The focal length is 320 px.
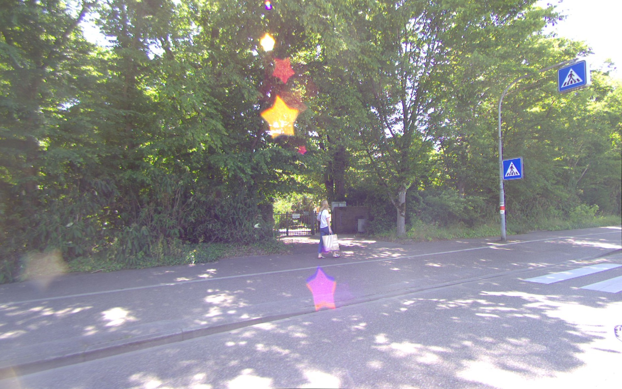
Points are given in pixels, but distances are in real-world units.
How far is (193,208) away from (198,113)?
2911mm

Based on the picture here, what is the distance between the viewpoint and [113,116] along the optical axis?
950 centimetres

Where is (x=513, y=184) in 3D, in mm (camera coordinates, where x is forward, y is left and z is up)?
(17433, -10959, 641)

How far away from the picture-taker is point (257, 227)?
1038 centimetres

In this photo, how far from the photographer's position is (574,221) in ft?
62.1

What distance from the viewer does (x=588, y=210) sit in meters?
20.7

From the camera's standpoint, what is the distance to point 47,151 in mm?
6972

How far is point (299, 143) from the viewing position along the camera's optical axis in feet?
36.7

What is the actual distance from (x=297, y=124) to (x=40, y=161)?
6.19m

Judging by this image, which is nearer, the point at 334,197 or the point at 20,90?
the point at 20,90

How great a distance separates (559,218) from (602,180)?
470 inches

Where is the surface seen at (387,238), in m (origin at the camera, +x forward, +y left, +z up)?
(12.99, -3.04, -1.63)

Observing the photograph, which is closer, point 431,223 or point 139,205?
point 139,205

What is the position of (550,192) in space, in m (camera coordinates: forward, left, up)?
(20.45, -15.19, 0.29)

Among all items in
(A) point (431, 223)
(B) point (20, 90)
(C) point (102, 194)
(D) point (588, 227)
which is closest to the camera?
(B) point (20, 90)

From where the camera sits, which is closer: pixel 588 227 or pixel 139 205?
pixel 139 205

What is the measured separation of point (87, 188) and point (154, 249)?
7.60ft

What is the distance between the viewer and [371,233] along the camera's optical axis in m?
14.4

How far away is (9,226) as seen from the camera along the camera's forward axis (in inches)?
313

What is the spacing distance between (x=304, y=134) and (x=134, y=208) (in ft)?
19.1

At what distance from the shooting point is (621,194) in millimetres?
25898

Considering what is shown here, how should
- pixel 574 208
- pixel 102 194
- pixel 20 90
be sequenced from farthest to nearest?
pixel 574 208 > pixel 102 194 > pixel 20 90

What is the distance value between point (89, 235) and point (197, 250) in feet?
9.55
